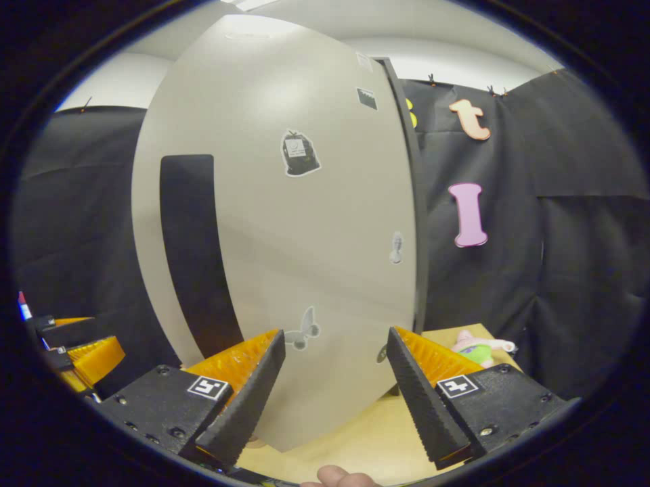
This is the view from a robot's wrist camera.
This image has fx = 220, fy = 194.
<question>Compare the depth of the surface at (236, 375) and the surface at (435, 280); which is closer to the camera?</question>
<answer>the surface at (236, 375)</answer>
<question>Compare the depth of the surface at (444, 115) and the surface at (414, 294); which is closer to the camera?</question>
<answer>the surface at (414, 294)</answer>
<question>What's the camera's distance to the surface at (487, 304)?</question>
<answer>about 79.8 centimetres</answer>
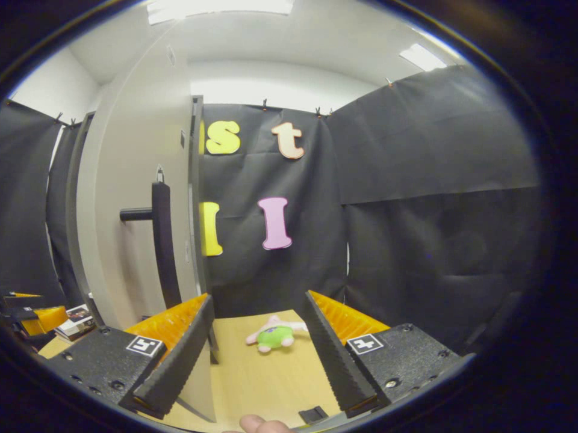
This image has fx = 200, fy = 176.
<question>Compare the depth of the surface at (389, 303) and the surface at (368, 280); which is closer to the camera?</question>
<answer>the surface at (389, 303)</answer>
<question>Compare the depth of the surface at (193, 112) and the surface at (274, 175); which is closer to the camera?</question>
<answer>the surface at (193, 112)</answer>
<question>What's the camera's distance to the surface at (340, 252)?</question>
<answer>about 114.8 centimetres</answer>
